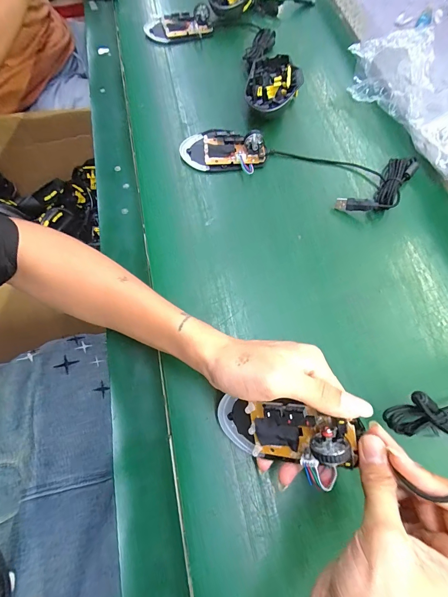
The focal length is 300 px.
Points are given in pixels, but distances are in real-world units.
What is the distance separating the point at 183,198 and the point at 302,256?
16.3cm

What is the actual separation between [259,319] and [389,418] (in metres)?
0.145

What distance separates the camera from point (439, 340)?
32.0 cm

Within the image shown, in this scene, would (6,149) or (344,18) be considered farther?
(6,149)

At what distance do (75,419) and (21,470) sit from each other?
6.9cm

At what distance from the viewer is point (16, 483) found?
0.945 feet

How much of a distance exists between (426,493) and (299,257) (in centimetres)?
24.2

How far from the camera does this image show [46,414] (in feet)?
1.138

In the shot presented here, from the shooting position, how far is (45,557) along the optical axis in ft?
0.963

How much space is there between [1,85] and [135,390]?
716 mm

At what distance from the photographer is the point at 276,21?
0.533m

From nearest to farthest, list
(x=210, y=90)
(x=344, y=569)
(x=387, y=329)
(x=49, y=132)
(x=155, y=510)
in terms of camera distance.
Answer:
(x=344, y=569), (x=155, y=510), (x=387, y=329), (x=210, y=90), (x=49, y=132)

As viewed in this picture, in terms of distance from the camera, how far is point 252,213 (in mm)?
372

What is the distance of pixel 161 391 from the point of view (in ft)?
0.953

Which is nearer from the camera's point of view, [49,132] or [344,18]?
[344,18]

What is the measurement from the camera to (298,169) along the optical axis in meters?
0.396

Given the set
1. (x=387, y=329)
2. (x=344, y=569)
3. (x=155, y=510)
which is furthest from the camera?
(x=387, y=329)

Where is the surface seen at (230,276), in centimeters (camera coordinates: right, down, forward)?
(0.8, -2.5, 34.1)

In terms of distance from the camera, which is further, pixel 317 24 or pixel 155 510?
pixel 317 24

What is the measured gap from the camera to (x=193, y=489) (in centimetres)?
26.5

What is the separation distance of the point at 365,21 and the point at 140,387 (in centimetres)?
72.3

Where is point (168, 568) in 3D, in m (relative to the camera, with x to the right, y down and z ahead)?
(-0.043, 0.210, 0.235)

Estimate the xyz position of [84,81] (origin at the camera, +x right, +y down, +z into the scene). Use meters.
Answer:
(-0.331, -0.512, 0.716)
